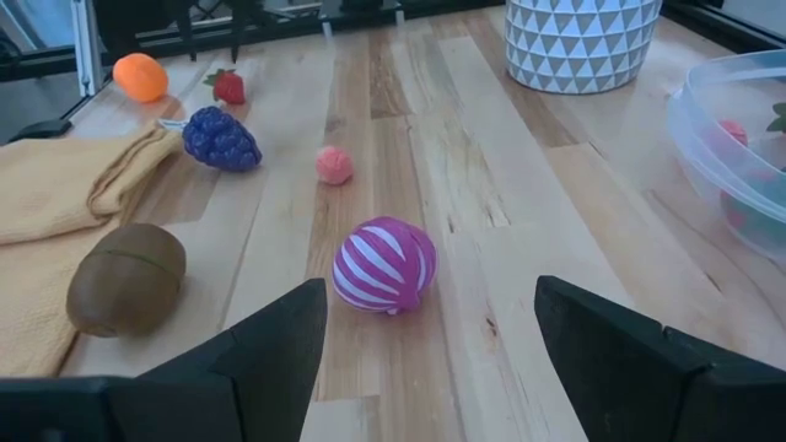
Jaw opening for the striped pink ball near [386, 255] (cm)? It measures about 4.6 cm.
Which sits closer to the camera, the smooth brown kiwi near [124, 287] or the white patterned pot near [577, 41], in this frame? I'd say the smooth brown kiwi.
